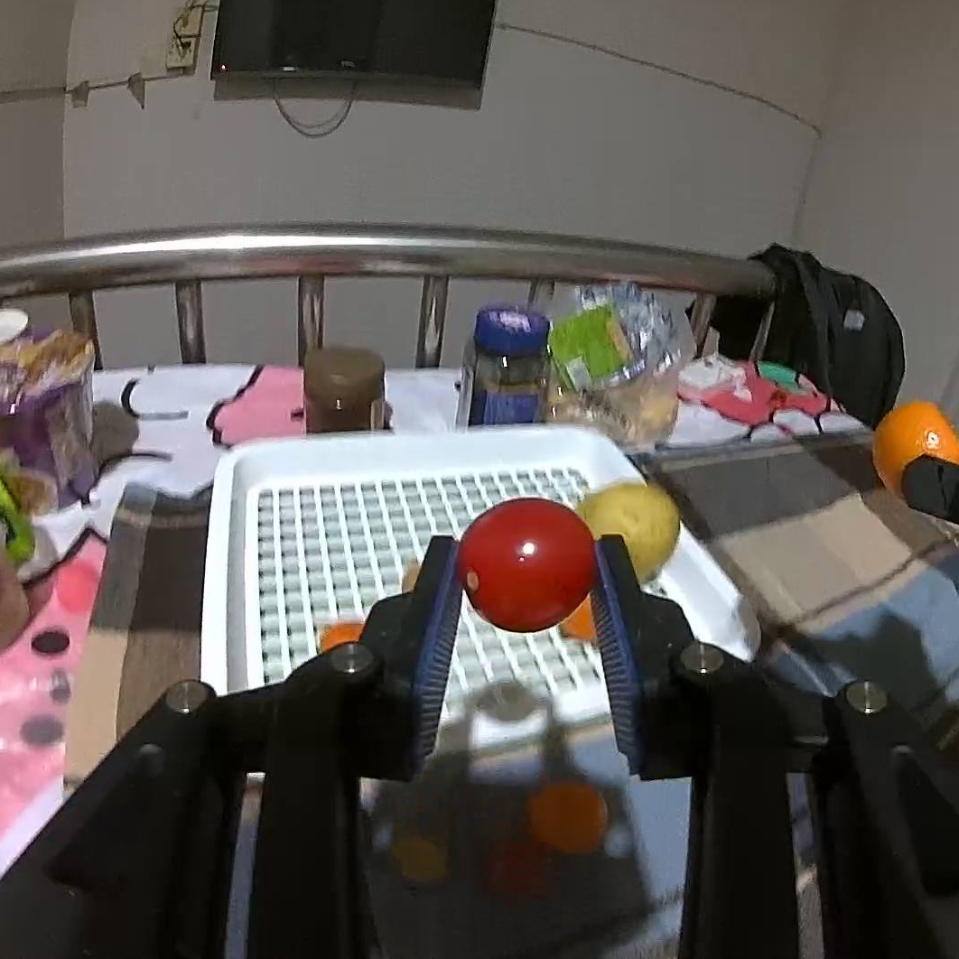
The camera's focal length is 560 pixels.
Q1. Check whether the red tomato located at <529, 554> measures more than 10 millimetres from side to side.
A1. yes

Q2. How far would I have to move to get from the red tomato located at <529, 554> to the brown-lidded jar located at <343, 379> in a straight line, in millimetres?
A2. 363

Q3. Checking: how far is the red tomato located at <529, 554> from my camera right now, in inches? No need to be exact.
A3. 4

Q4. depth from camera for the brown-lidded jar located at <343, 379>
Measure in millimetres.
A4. 434

